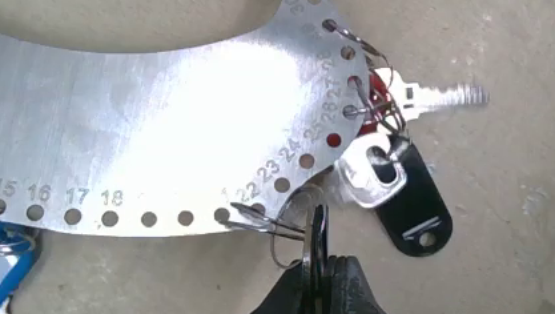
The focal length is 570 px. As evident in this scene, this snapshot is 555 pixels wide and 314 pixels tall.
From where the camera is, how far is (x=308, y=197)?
192 millimetres

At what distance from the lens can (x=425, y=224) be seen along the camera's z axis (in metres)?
0.194

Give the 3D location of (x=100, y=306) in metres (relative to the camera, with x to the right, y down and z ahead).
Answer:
(-0.056, 0.048, 0.190)

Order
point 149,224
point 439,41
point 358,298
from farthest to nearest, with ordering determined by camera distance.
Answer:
1. point 439,41
2. point 149,224
3. point 358,298

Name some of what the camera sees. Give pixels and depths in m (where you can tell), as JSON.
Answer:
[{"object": "thin dark key", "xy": [317, 233]}, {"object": "keyring", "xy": [91, 113]}, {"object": "silver key", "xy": [437, 95], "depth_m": 0.199}, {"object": "black tag", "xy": [413, 204], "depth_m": 0.193}]

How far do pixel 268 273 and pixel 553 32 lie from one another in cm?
13.7

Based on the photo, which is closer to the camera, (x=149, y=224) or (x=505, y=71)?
(x=149, y=224)

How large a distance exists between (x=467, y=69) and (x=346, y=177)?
0.060 m

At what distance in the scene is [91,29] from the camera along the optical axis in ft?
0.610

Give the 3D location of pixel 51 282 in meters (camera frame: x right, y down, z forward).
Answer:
(-0.070, 0.039, 0.188)

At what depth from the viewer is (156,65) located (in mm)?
185

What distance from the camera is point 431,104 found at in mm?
199

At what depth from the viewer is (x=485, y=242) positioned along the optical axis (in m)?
0.204

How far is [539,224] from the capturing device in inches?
8.12

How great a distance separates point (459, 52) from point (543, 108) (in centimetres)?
4.0

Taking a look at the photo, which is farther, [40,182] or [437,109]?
[437,109]

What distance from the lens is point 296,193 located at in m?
0.189

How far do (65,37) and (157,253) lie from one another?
7.2 cm
